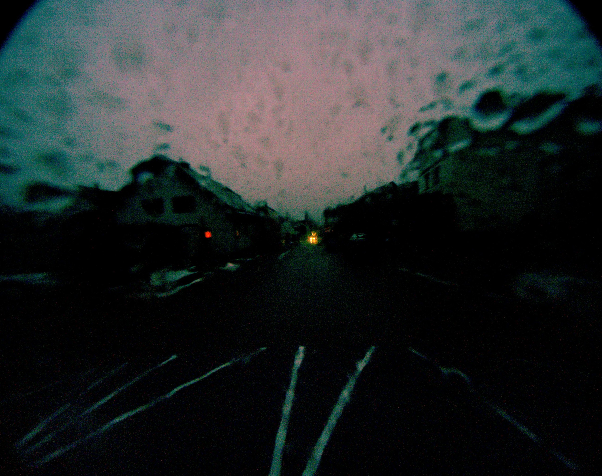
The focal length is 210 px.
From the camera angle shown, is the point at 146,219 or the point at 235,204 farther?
the point at 235,204

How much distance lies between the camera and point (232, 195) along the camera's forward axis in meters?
26.9

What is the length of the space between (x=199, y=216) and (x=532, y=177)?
72.4 ft

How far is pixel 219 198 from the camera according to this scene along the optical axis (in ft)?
59.3

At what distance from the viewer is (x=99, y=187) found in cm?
3632

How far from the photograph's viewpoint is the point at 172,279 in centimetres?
698

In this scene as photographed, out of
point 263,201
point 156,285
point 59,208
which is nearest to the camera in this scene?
point 156,285

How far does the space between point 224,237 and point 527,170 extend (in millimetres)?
20152

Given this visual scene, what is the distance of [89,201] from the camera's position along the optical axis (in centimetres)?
3152

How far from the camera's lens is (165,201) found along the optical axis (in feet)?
59.1

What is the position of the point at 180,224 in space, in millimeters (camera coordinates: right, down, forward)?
(-10512, -1362, 18192)

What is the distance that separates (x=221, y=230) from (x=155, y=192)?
6.45 metres

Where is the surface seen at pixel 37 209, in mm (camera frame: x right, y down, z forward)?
(-38327, -4477, 30550)

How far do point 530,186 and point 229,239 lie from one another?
19735 mm

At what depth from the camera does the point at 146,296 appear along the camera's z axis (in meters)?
5.67

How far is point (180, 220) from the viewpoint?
18.2m

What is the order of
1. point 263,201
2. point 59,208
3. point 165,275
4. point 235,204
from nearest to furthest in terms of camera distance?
point 165,275
point 235,204
point 59,208
point 263,201

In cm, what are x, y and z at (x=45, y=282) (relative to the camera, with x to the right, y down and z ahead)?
(-798, 131, 657)

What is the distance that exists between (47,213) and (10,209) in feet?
28.9

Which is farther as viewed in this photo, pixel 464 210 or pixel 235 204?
pixel 235 204

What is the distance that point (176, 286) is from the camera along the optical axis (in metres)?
6.65

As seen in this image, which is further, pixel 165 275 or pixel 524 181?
pixel 524 181

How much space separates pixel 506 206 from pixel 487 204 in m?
0.85
